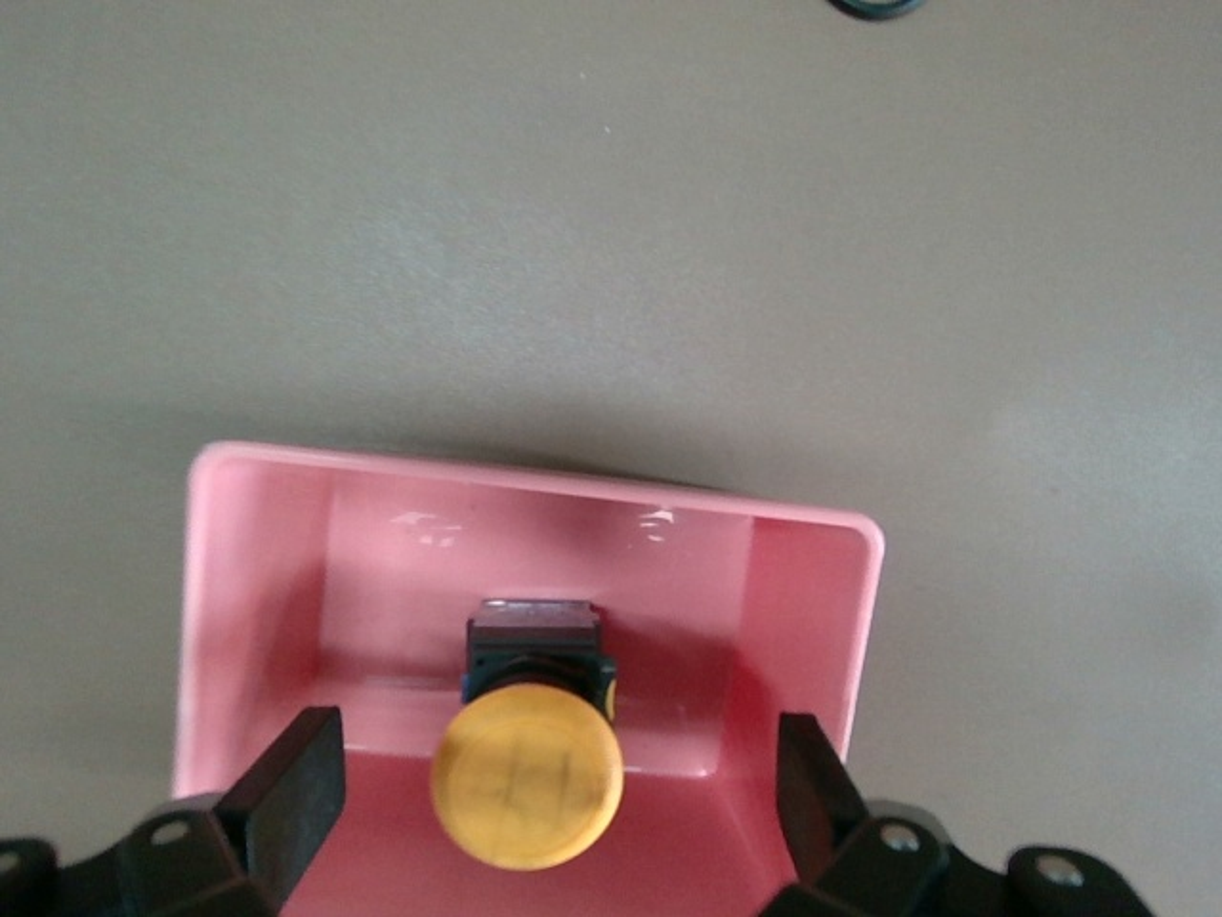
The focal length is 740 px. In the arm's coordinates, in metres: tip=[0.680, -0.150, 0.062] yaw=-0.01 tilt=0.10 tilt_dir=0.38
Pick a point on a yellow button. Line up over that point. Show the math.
Yellow button: at (526, 778)
Going straight down, the gripper lands at: (567, 730)
Gap right in the picture: about -0.009 m
Gap up in the picture: about -0.003 m
Picture right, in the arm's axes = (cos(yaw), sin(yaw)) = (cos(-0.01), sin(-0.01)) = (1.000, -0.010)
Picture up, in the arm's axes = (-sin(yaw), cos(yaw)) = (0.010, 1.000)
Move = gap right * picture right + gap up * picture up = -0.009 * (1.000, -0.010) + (-0.003) * (0.010, 1.000) = (-0.009, -0.003) m
Target = tip + move = (0.680, -0.150) + (-0.009, -0.003) = (0.671, -0.153) m
Length of the move = sqrt((-0.009)^2 + (-0.003)^2) = 0.009 m
Lined up before the move (within 0.02 m)? 0.009 < 0.02, so yes
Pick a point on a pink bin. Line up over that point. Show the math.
Pink bin: at (382, 553)
Going straight down, the gripper lands at: (567, 730)
Gap right in the picture: about -0.053 m
Gap up in the picture: about 0.029 m
Picture right, in the arm's axes = (cos(yaw), sin(yaw)) = (cos(-0.01), sin(-0.01)) = (1.000, -0.010)
Picture up, in the arm's axes = (-sin(yaw), cos(yaw)) = (0.010, 1.000)
Move = gap right * picture right + gap up * picture up = -0.053 * (1.000, -0.010) + 0.029 * (0.010, 1.000) = (-0.053, 0.030) m
Target = tip + move = (0.680, -0.150) + (-0.053, 0.030) = (0.627, -0.120) m
Length of the move = sqrt((-0.053)^2 + 0.030^2) = 0.061 m
Lined up before the move (within 0.02 m)? 0.061 >= 0.02, so no
